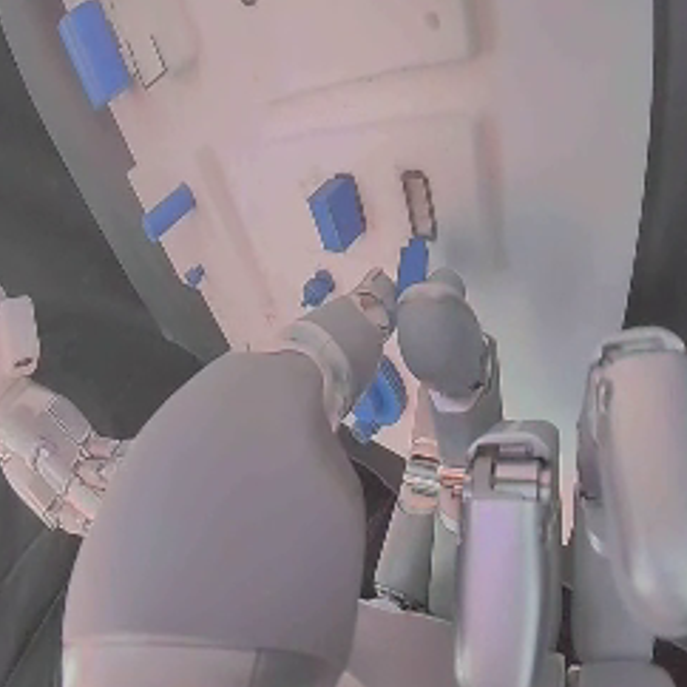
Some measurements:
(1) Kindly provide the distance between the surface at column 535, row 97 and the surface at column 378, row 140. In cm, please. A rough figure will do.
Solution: about 6 cm
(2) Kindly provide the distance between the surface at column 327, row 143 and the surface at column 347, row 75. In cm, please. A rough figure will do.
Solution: about 3 cm
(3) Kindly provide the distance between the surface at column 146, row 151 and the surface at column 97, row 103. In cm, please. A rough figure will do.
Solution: about 7 cm
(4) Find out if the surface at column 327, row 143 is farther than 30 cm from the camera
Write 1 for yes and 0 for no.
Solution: 0
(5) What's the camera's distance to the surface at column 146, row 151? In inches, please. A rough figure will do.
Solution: about 12 in
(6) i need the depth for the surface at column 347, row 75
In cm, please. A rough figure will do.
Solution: about 13 cm
